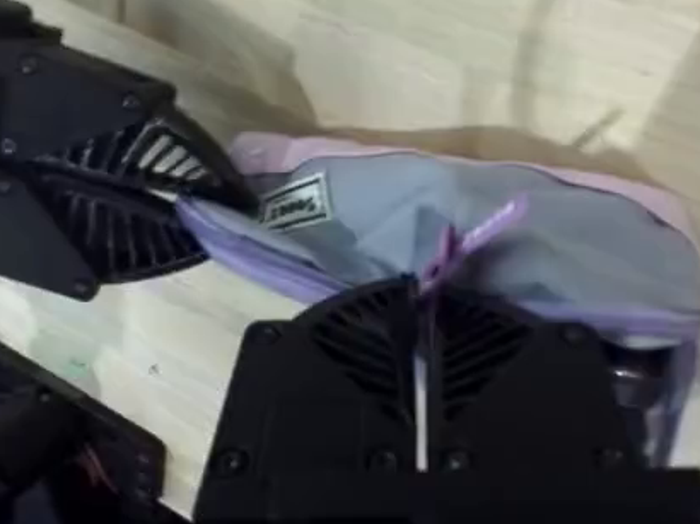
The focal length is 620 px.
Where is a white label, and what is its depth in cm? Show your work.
Position in the image: (296, 207)
Endpoints: (288, 184), (299, 226)
Apparent size = √((299 - 288)² + (226 - 184)²) = 43 px
Actual size ≈ 1.9 cm
Distance from the camera = focal length · actual size / apparent size = 620 · 1.9 / 43 = 27.4 cm
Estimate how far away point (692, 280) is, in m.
0.215
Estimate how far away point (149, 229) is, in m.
0.250
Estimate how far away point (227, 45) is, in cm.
30.2
